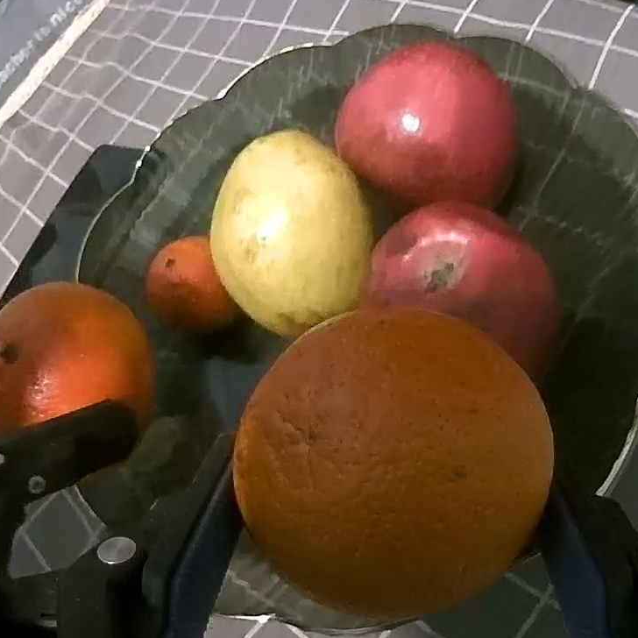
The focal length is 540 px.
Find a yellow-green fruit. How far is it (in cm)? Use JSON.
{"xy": [289, 228], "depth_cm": 17.6}
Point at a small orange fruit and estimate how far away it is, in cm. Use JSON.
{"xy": [187, 295], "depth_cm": 21.2}
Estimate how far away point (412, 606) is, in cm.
8.1
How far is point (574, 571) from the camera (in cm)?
7.7
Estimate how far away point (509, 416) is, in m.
0.09
